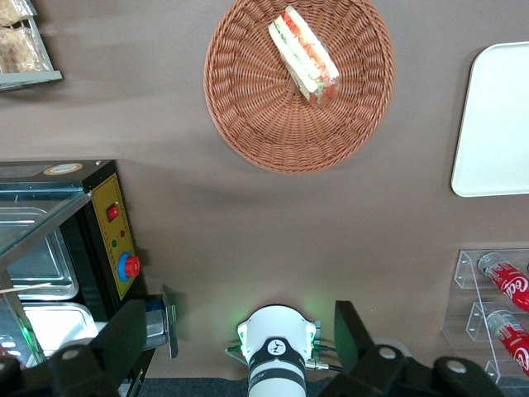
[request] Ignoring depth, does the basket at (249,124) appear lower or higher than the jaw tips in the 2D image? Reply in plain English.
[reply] The basket at (249,124) is higher in the 2D image.
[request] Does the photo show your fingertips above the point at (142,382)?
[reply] Yes.
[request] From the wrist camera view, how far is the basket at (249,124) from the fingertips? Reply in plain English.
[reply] I'd put it at 44.4 centimetres.
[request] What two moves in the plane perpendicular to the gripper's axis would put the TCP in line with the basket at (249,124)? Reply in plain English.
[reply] You'd move 1.6 centimetres left and 12.1 centimetres up.
